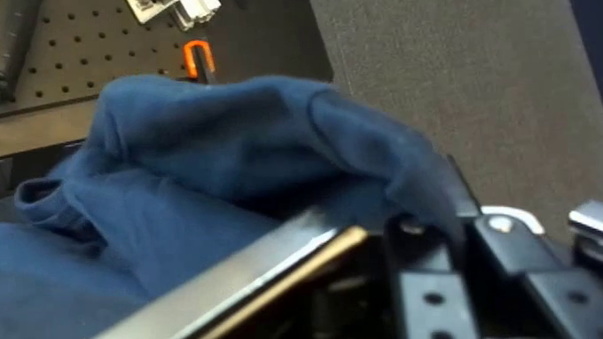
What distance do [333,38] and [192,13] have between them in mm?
1059

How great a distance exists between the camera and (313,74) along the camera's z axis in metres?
0.77

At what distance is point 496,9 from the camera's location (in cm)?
196.2

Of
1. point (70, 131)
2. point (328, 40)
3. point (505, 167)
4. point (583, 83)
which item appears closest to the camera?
point (70, 131)

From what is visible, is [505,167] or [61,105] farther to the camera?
[505,167]

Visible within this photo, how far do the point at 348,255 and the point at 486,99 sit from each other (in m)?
1.85

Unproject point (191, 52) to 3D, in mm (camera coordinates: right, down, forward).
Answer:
(-119, -126, 697)

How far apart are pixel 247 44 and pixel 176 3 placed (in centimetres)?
9.6

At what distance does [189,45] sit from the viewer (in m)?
0.70

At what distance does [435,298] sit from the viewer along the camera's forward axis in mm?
100

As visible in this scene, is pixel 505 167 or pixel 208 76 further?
pixel 505 167

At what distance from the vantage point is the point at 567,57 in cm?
204.9

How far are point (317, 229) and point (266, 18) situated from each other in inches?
26.09

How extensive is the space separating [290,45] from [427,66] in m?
1.13

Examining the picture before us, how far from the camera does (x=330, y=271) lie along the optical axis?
4.74 inches

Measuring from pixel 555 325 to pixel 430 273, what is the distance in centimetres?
2.0

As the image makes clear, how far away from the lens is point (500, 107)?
1.90 meters

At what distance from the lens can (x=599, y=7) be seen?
1.97m

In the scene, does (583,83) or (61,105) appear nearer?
(61,105)

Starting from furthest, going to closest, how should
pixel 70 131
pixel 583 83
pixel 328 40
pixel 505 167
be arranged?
1. pixel 583 83
2. pixel 505 167
3. pixel 328 40
4. pixel 70 131

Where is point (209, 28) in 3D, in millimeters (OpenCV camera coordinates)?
(-103, -159, 726)

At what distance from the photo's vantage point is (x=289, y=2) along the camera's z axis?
0.78 meters

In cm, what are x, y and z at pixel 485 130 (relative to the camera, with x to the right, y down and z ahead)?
(52.9, -11.4, 185.9)
